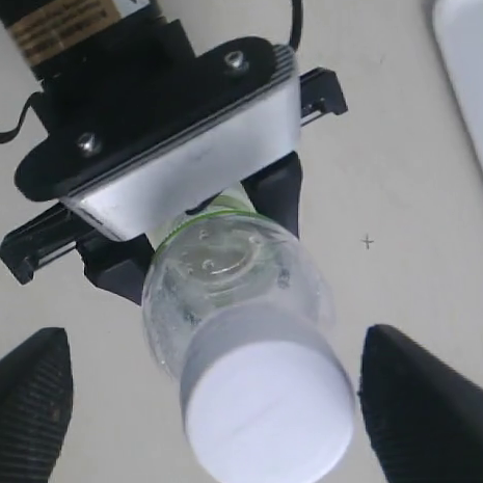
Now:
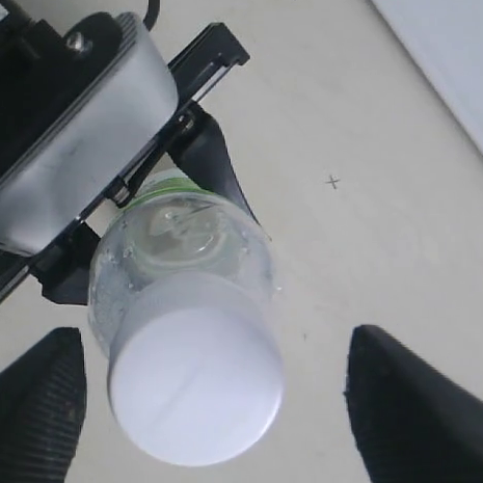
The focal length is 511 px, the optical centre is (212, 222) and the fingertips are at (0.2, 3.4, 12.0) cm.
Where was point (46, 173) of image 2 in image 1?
[165, 170]
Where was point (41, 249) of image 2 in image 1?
[130, 238]
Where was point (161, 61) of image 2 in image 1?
[300, 101]
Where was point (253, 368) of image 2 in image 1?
[329, 407]
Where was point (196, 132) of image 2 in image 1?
[281, 166]
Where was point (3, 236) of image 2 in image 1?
[105, 216]
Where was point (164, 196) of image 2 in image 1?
[240, 218]
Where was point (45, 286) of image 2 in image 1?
[88, 266]
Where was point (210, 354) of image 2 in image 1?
[289, 386]
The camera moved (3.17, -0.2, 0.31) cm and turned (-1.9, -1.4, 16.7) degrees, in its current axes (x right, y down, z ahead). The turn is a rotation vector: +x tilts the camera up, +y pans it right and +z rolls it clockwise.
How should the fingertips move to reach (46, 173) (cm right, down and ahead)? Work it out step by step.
In image 1: (165, 170)
Lens distortion: small
Without the rotation = (165, 170) rotated by (1.9, 1.4, -16.7) degrees = (162, 167)
Shift in x = 162 - 46 = 116 px
Pixels from centre = 162 - 212 = -50 px
Depth = (focal length × move right - pixels from centre × move ahead) / shift = (511 × 3.17 - (-50) × 0.31) / 116 = (1619.87 - (-15.5)) / 116 = 1635.37 / 116 = 14.1 cm
Right of the camera = (x - centre x) × depth / focal length = (46 - 212) × 14.1 / 511 = -4.6 cm
Down from the camera = (y - centre y) × depth / focal length = (173 - 222) × 14.1 / 511 = -1.4 cm
From the fingertips = (right, down, depth) - fingertips = (-4.6, -1.4, 14.1) - (0.2, 3.4, 12.0) = (-4.8, -4.8, 2.1) cm
Between the fingers? no
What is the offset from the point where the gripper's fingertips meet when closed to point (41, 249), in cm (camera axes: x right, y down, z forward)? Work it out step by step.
In image 1: (130, 238)
Lens distortion: small
Without the rotation = (130, 238) rotated by (1.9, 1.4, -16.7) degrees = (148, 242)
Shift in x = 148 - 41 = 107 px
Pixels from centre = 148 - 212 = -64 px
Depth = (focal length × move right - pixels from centre × move ahead) / shift = (511 × 3.17 - (-64) × 0.31) / 107 = (1619.87 - (-19.84)) / 107 = 1639.71 / 107 = 15.3 cm
Right of the camera = (x - centre x) × depth / focal length = (41 - 212) × 15.3 / 511 = -5.1 cm
Down from the camera = (y - centre y) × depth / focal length = (249 - 222) × 15.3 / 511 = 0.8 cm
From the fingertips = (right, down, depth) - fingertips = (-5.1, 0.8, 15.3) - (0.2, 3.4, 12.0) = (-5.3, -2.6, 3.3) cm
Between the fingers? no
